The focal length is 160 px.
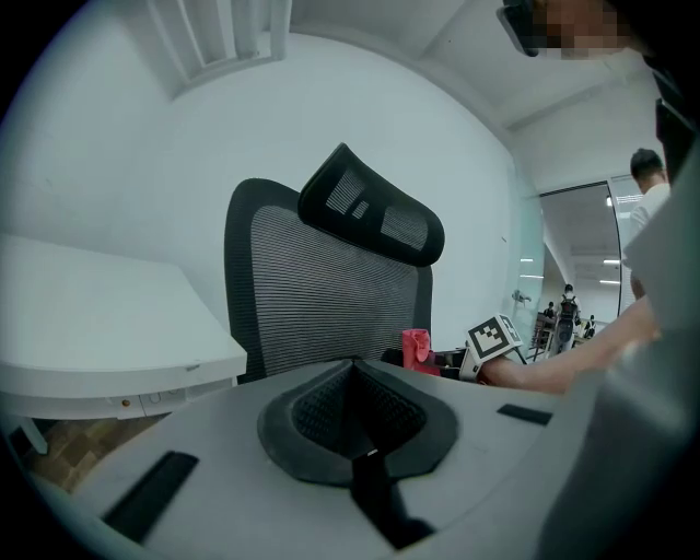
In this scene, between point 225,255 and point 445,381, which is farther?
point 225,255

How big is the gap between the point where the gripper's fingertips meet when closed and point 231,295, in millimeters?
175

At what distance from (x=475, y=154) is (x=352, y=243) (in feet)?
4.434

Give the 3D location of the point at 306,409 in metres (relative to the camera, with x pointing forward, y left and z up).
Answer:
(0.063, 0.021, -0.060)

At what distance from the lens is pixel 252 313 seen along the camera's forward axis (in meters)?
0.196

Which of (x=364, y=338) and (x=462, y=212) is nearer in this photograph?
(x=364, y=338)

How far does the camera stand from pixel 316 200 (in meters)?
0.211

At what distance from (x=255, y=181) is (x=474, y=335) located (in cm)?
43.0

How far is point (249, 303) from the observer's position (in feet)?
0.644

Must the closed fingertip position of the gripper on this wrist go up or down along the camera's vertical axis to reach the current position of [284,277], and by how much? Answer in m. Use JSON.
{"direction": "up", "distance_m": 0.057}

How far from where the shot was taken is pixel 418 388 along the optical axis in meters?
0.068

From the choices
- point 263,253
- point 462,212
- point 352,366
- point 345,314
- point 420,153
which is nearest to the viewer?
point 352,366

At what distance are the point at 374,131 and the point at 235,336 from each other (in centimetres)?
91.2

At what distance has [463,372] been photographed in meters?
0.221

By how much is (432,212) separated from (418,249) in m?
0.111

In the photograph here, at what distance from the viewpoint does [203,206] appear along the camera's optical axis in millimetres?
363

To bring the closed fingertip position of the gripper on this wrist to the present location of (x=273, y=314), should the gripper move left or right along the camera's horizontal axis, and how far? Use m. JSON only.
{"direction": "left", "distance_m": 0.117}

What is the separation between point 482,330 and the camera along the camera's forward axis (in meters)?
0.221

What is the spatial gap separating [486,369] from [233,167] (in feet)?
2.569

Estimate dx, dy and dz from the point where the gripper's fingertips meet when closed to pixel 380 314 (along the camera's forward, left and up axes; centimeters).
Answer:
(23.2, -5.2, -2.1)

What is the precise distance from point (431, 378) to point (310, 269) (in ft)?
0.755

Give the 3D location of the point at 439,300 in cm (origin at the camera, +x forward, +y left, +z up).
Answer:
(77.1, -43.9, -10.5)

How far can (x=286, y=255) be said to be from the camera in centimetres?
24.4

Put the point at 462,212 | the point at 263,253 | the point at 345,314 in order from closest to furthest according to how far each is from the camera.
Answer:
the point at 263,253 → the point at 345,314 → the point at 462,212

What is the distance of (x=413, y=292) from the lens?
1.384 feet

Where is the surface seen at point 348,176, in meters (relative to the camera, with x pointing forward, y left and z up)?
(0.243, 0.006, 0.167)

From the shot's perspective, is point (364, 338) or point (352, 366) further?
point (364, 338)
